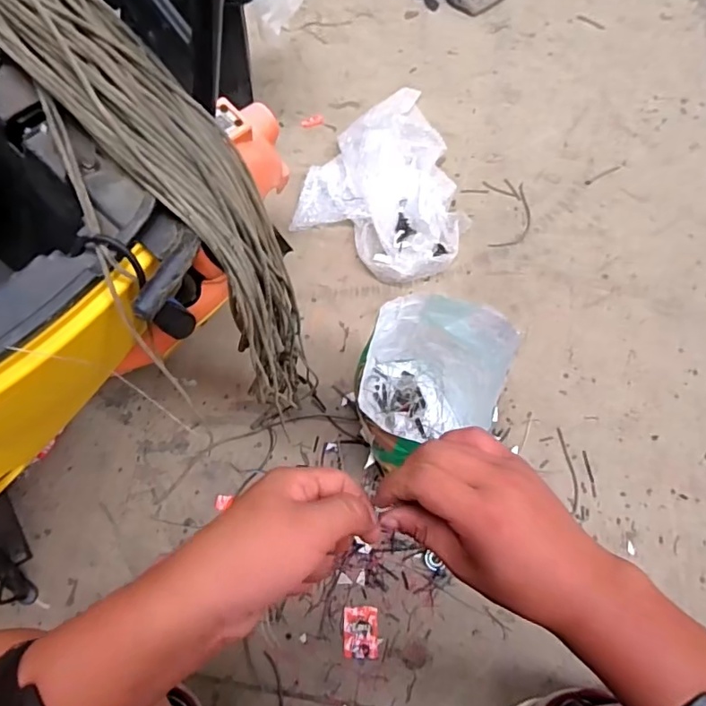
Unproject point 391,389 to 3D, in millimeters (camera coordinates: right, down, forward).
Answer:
(66, 67, 934)

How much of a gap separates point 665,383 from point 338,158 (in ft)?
2.60

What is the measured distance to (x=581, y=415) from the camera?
0.96m

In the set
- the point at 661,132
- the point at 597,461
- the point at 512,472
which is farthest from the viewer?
the point at 661,132

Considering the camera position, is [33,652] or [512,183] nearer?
[33,652]

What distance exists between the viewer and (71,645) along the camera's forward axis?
23.4 centimetres

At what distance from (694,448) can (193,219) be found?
3.080ft

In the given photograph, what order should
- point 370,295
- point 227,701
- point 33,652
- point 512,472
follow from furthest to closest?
point 370,295 > point 227,701 > point 512,472 > point 33,652

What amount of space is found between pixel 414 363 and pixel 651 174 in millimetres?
772

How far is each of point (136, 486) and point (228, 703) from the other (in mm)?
359

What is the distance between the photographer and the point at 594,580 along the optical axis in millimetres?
283

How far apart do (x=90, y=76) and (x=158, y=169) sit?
78 millimetres

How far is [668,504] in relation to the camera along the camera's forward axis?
88.7 centimetres

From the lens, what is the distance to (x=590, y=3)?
154.0 centimetres

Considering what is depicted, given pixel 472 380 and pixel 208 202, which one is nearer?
pixel 208 202

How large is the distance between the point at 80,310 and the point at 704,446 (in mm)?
1016

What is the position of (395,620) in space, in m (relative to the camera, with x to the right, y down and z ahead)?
(0.064, 0.408, 0.777)

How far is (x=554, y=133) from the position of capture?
130.9 centimetres

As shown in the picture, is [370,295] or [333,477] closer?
[333,477]

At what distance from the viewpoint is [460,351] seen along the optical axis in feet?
2.81

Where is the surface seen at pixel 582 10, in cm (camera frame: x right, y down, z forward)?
(61.2, -91.4, 151.8)

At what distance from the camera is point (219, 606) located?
23.8 cm

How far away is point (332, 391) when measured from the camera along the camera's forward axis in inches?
36.93
